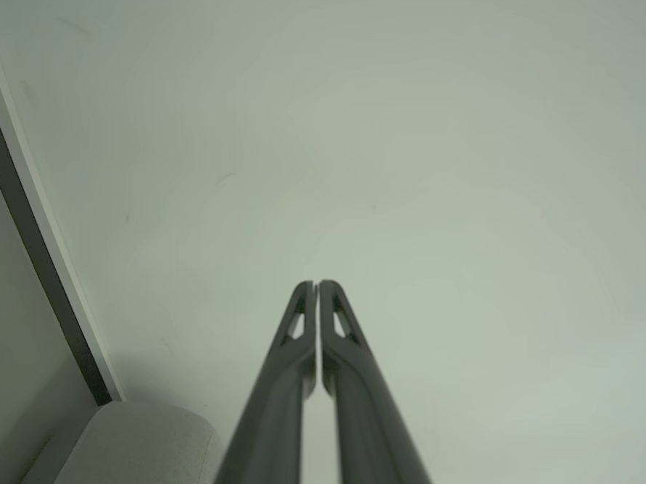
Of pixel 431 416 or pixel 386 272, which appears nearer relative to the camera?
pixel 386 272

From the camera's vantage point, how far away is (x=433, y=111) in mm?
531

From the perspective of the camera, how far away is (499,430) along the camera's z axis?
863 millimetres

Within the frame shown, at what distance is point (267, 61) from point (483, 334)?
2.096ft

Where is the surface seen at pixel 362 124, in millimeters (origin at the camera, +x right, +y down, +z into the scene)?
(58, -173, 533)

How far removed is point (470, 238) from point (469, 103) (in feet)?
0.74

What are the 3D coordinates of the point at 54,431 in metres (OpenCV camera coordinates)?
(-0.542, 0.382, 0.648)

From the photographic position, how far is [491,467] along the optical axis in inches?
37.02

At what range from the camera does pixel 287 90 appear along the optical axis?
50.8 cm

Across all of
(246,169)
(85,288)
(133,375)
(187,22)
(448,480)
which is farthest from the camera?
(448,480)

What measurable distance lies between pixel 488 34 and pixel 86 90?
0.56 m

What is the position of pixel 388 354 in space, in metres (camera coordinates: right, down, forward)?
(0.138, 0.238, 0.738)

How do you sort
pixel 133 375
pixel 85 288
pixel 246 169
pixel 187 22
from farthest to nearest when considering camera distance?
1. pixel 133 375
2. pixel 85 288
3. pixel 246 169
4. pixel 187 22

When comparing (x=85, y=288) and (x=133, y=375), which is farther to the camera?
(x=133, y=375)

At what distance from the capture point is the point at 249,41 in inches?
18.83

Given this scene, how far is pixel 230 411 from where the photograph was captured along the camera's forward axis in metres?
0.81

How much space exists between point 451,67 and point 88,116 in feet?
1.73

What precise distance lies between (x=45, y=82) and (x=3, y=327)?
0.40 metres

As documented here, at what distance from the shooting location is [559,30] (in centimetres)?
49.1

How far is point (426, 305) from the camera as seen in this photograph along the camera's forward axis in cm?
68.8

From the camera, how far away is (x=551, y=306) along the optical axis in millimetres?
697

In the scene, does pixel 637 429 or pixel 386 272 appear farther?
pixel 637 429

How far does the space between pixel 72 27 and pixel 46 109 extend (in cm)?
12.5
